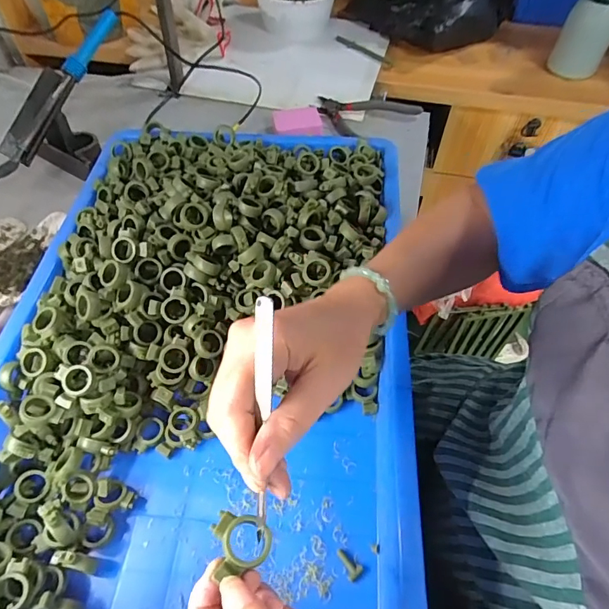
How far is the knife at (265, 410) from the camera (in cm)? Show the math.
Edges: (263, 296), (263, 524)
Actual span across the view ≈ 12.0 cm
Span in pixels = 524 - 296 = 228 px
Focal length ≈ 430 px
Depth = focal length * actual span / span in pixels = 430 * 12.0 / 228 = 22.6 cm
